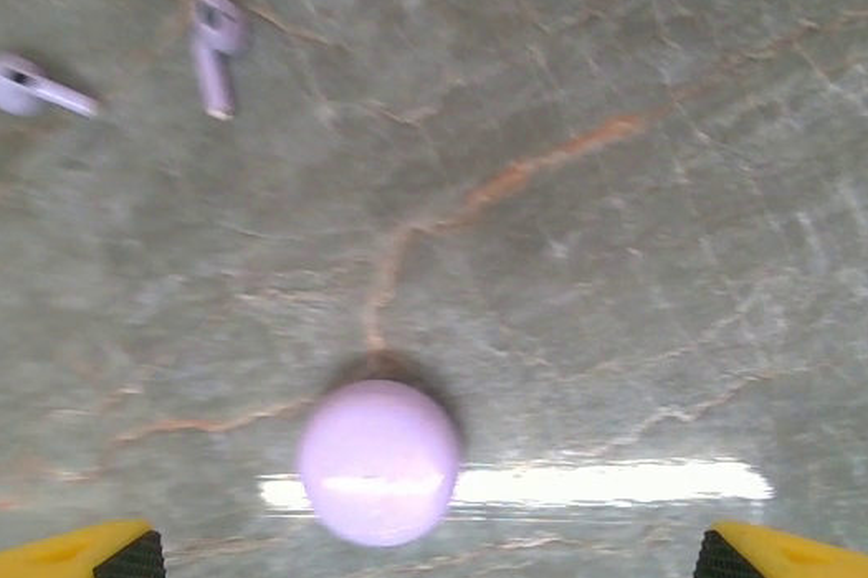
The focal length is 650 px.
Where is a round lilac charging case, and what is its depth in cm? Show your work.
Position in the image: (381, 446)
Endpoints: (358, 542), (397, 383)
Size in the image = √((397 − 358)² + (542 − 383)²) = 164 px
True size ≈ 4.8 cm
Distance = focal length × true size ÷ size in the image = 650 × 4.8 ÷ 164 = 19.0 cm
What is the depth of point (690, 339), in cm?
18.7
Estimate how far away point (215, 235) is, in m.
0.199
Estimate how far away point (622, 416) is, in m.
0.193
